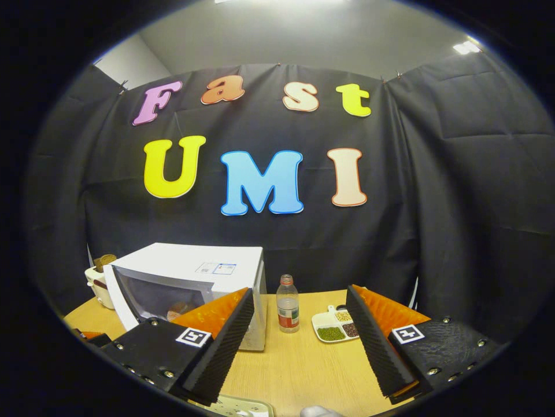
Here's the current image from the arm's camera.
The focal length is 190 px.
i need the depth for pixel (366,167)
A. 0.396 metres
B. 0.790 metres
B
i need the depth for pixel (256,101)
A. 0.774 metres
B. 0.481 metres
A
i need the depth for pixel (242,277)
A. 0.354 metres
B. 0.225 metres
A
i need the depth for pixel (432,304)
A. 0.227 metres
B. 0.474 metres
C. 0.991 metres
D. 2.070 metres
B
i need the depth for pixel (408,110)
A. 0.372 metres
B. 1.252 metres
C. 0.683 metres
C
